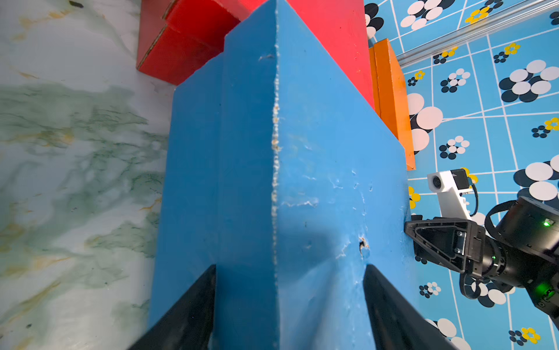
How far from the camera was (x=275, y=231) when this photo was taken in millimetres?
82

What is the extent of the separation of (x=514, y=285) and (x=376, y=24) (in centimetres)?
66.8

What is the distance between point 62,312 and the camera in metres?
0.134

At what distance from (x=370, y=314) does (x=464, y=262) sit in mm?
265

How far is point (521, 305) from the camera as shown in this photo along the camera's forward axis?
530 millimetres

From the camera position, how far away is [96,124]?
0.518ft

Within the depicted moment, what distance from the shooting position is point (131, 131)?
0.575 feet

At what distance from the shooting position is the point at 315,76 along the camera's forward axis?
116 millimetres

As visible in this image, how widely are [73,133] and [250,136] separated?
0.511 feet

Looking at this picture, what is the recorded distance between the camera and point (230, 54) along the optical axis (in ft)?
0.357

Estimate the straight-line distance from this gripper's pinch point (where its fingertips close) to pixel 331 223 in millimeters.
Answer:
38

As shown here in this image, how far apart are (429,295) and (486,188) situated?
37.0 centimetres

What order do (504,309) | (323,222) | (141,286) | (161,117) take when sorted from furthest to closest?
(504,309) > (161,117) > (141,286) > (323,222)

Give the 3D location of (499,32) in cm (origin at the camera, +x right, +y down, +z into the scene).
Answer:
(66.6, -39.0, 61.5)

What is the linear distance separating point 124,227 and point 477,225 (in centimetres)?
41.1

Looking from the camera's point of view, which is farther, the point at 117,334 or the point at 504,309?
the point at 504,309

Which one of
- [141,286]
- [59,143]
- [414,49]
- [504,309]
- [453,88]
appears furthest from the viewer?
[414,49]

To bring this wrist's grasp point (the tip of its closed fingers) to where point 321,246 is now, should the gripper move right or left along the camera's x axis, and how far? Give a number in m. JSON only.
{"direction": "right", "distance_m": 0.018}

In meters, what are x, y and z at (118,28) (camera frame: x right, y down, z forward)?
(-0.154, -0.114, 0.175)

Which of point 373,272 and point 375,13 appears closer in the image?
point 373,272

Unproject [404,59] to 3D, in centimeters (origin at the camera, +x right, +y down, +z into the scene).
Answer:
(45.0, -38.3, 76.4)

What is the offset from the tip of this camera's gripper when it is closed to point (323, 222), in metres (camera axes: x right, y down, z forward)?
(0.019, -0.020, 0.015)

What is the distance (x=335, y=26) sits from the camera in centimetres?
27.2

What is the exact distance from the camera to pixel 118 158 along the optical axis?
6.54 inches

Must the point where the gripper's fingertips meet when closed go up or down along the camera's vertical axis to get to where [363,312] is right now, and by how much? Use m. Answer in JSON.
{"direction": "down", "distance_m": 0.045}

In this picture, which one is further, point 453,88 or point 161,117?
point 453,88

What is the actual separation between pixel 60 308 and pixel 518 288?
0.911 metres
